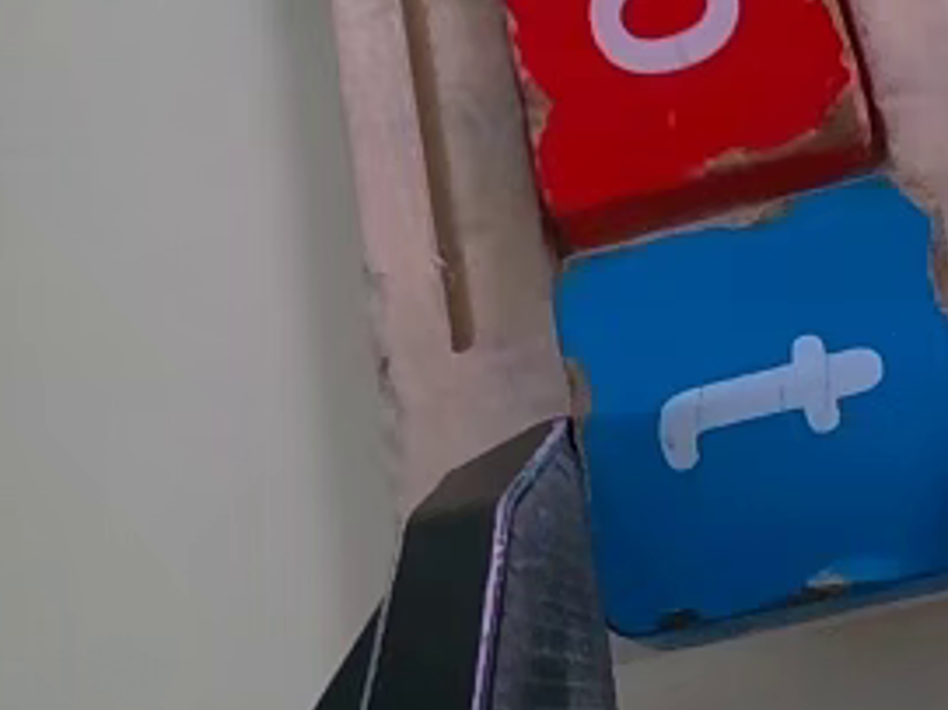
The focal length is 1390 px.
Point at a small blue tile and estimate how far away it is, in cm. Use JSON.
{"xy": [781, 407], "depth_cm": 10.3}
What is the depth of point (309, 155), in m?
0.140
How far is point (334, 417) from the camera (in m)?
0.132
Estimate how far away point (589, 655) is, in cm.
9.2
